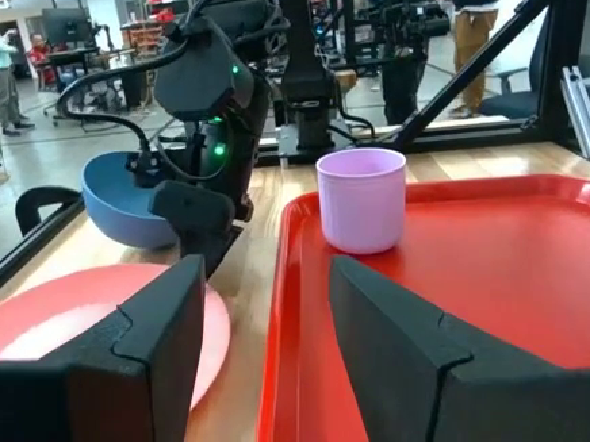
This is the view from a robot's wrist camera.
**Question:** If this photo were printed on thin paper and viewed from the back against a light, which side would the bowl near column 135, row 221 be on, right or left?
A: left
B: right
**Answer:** B

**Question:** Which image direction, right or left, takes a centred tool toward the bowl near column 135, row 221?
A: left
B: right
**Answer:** A

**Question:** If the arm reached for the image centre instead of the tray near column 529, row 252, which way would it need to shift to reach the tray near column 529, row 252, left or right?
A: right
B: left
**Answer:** A

